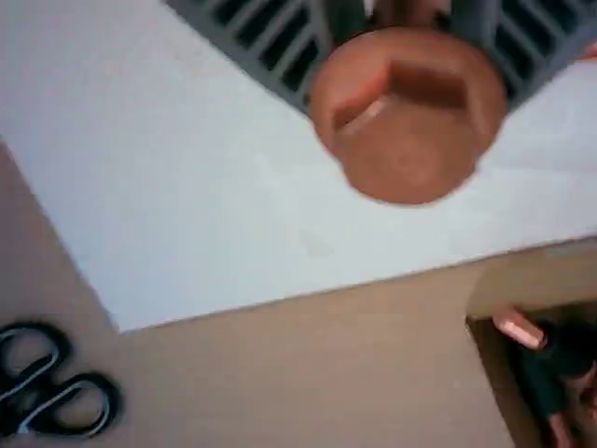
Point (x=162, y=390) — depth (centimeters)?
34.7
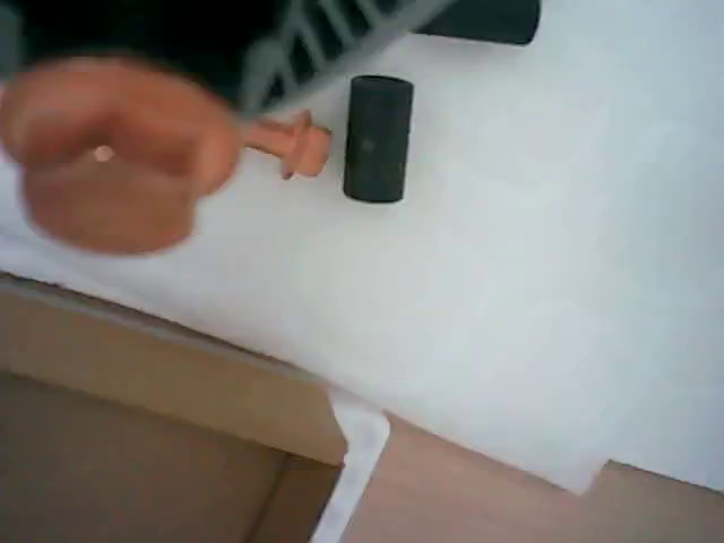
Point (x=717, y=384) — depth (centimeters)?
27.5
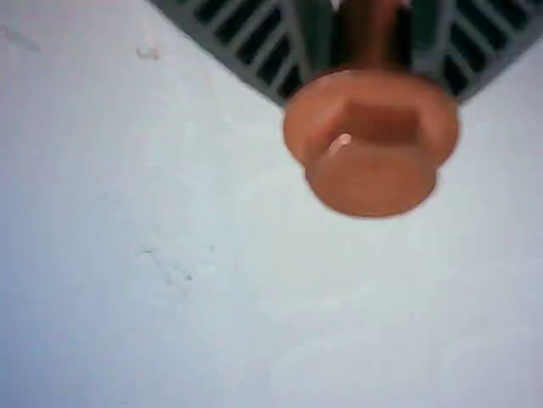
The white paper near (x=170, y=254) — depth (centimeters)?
27.8
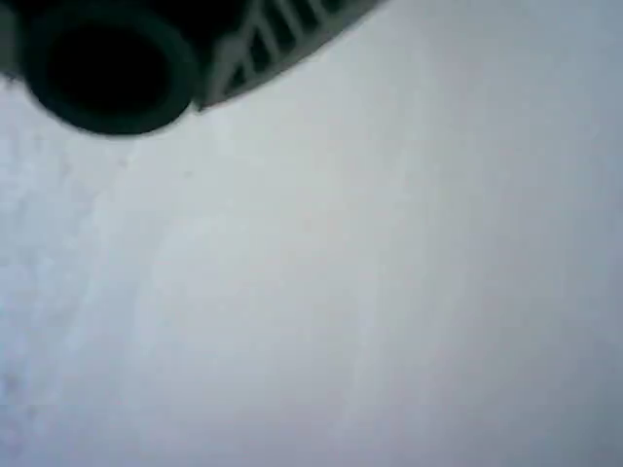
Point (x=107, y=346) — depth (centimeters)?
27.7
